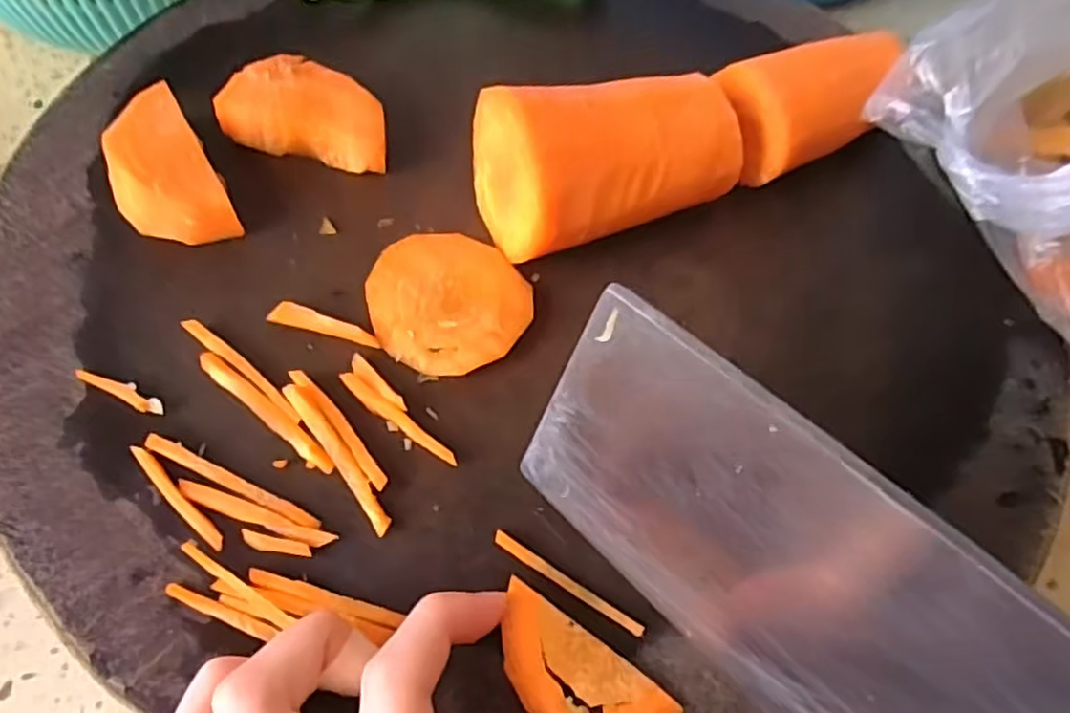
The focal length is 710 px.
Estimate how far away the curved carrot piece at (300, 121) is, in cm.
23.7
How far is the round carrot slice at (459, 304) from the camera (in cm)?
21.5
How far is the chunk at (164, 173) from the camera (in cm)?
22.3
